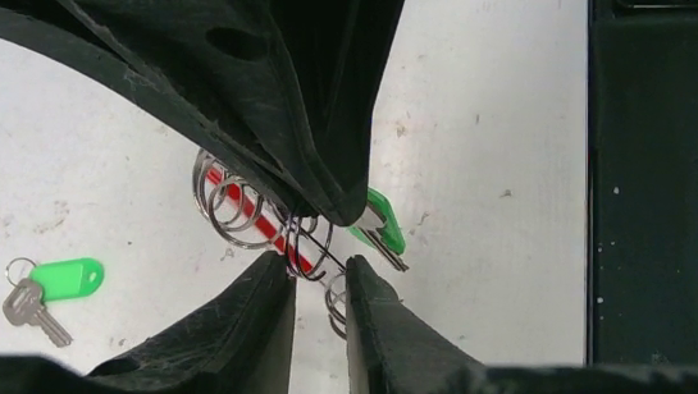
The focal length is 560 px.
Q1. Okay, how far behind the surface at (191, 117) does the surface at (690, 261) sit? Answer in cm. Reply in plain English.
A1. I'd say 14.7 cm.

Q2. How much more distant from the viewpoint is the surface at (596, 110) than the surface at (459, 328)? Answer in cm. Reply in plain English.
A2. Around 4.2 cm, I think.

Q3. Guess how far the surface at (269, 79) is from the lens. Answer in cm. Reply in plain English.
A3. Looks like 8.4 cm.

